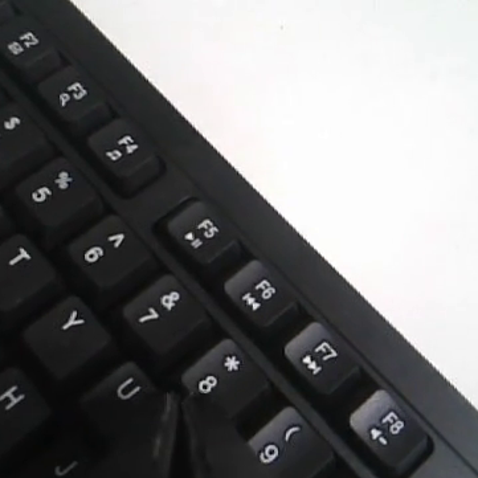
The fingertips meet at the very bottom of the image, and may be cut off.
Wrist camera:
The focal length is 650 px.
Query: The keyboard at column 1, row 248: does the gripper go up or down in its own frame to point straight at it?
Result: Up.
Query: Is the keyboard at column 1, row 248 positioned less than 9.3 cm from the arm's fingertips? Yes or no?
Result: Yes.
